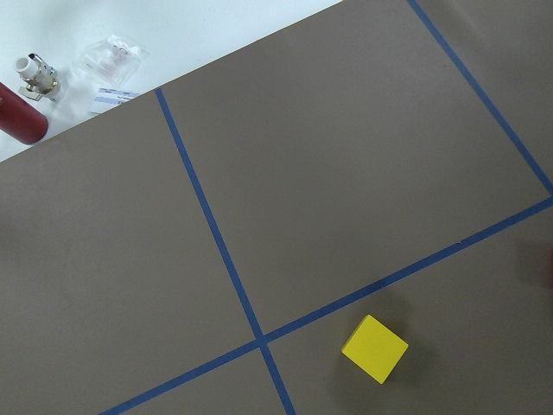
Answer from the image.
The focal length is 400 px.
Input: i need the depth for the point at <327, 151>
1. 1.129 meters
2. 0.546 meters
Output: 2
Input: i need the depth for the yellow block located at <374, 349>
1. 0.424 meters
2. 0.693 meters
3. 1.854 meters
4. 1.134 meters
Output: 1
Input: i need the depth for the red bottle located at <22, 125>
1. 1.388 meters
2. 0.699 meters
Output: 2
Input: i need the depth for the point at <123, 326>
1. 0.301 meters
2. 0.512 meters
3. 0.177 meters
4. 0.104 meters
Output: 2
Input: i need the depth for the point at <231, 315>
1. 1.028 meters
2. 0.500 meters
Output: 2
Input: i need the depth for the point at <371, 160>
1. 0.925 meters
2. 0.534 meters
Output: 2
